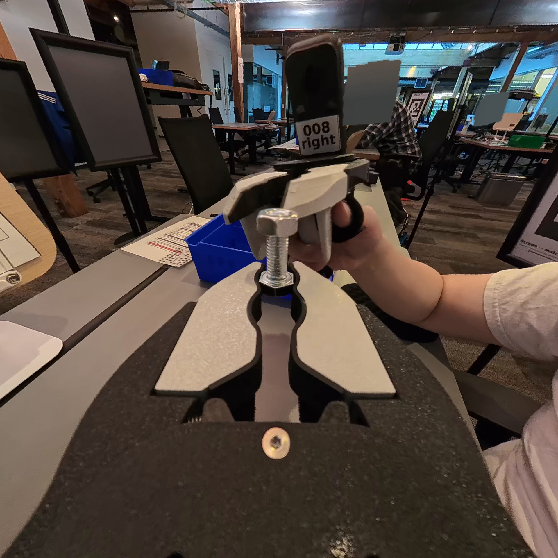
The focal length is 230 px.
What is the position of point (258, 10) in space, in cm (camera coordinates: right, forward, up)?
(-41.7, 470.1, 540.1)

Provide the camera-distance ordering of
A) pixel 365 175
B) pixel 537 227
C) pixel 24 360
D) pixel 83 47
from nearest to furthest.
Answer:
pixel 365 175 → pixel 24 360 → pixel 537 227 → pixel 83 47

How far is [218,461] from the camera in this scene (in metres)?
0.046

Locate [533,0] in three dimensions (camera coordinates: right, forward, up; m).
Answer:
(4.080, 3.754, 4.467)

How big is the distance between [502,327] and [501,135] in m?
5.618

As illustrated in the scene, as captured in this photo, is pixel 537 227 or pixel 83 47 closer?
pixel 537 227

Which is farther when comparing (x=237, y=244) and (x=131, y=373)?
(x=237, y=244)

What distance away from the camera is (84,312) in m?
0.427

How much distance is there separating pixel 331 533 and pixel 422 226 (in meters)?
3.204

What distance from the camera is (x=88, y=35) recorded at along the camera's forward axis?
3.975 meters

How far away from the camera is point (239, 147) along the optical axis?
15.310 ft

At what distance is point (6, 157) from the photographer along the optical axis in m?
0.717

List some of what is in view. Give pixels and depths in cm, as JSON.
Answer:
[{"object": "nut", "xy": [275, 278], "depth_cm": 10.9}, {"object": "silver bolt", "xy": [276, 241], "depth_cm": 9.9}, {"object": "grey table", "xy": [90, 302], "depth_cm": 44.9}, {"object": "blue bin", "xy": [217, 253], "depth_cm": 45.1}]

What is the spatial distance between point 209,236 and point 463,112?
5.991ft

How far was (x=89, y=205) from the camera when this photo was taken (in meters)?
2.806

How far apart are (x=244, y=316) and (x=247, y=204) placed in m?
0.075

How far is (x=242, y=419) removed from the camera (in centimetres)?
28.9

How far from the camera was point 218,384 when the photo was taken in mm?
65
